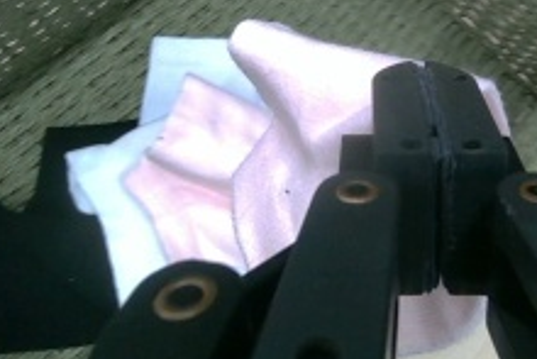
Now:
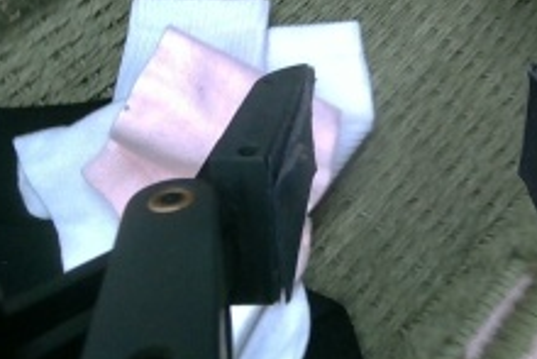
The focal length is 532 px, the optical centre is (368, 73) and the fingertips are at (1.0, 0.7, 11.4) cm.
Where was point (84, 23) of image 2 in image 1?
[113, 57]
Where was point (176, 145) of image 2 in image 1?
[196, 164]
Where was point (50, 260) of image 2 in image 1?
[99, 245]
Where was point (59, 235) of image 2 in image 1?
[104, 227]
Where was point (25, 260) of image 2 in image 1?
[83, 245]
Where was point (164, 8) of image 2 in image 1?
[178, 47]
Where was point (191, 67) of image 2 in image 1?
[206, 106]
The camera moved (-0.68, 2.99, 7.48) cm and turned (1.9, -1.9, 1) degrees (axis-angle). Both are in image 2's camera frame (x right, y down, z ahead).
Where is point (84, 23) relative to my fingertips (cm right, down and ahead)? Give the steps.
Same point in image 1: (113, 57)
Lens distortion: small
Corrected for the turn = (113, 57) rotated by (-1.9, 1.9, -1) degrees = (134, 79)
Parallax in y = 79 − 23 = 56 px
Pixels from centre = 79 − 73 = 6 px
Depth = (focal length × move down − pixels from centre × move ahead) ÷ parallax = (532 × 2.99 − 6 × 7.48) ÷ 56 = (1590.68 − 44.88) ÷ 56 = 1545.8 ÷ 56 = 27.6 cm
Right of the camera ≈ -14.9 cm
Down from the camera ≈ -2.7 cm
From the fingertips = (right, down, depth) − fingertips = (-14.9, -2.7, 27.6) − (1.0, 0.7, 11.4) = (-15.9, -3.4, 16.2) cm
Between the fingers? no
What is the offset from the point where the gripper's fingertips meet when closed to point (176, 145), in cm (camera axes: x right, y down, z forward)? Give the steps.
Same point in image 1: (196, 164)
Lens distortion: small
Corrected for the turn = (196, 164) rotated by (-1.9, 1.9, -1) degrees = (216, 184)
Parallax in x = 216 − 176 = 40 px
Pixels from centre = 216 − 368 = -152 px
Depth = (focal length × move right − pixels from centre × move ahead) ÷ parallax = (532 × (-0.68) − (-152) × 7.48) ÷ 40 = (-361.76 − (-1136.96)) ÷ 40 = 775.2 ÷ 40 = 19.4 cm
Right of the camera = (x − centre x) × depth ÷ focal length = (176 − 368) × 19.4 ÷ 532 = -7.0 cm
Down from the camera = (y − centre y) × depth ÷ focal length = (145 − 73) × 19.4 ÷ 532 = 2.6 cm
From the fingertips = (right, down, depth) − fingertips = (-7.0, 2.6, 19.4) − (1.0, 0.7, 11.4) = (-8.0, 1.9, 8.0) cm
Between the fingers? no
